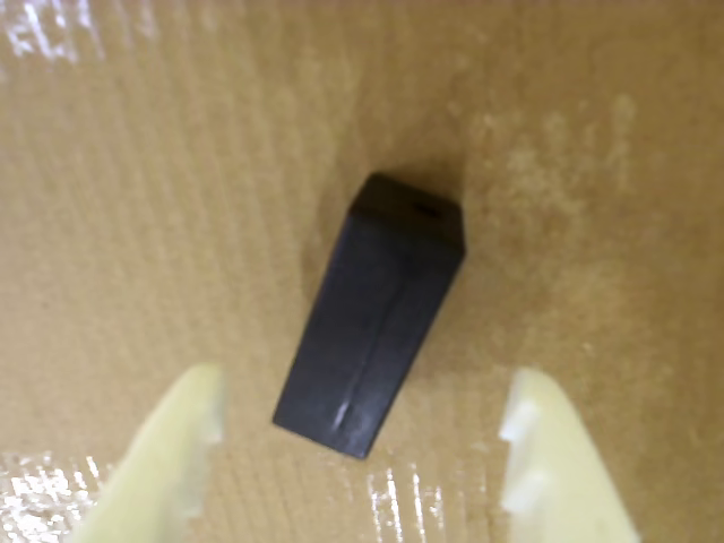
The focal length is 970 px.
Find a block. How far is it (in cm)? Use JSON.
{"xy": [372, 312], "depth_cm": 12.2}
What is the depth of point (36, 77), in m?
0.135
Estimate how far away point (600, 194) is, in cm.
13.3
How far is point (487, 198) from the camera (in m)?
0.134
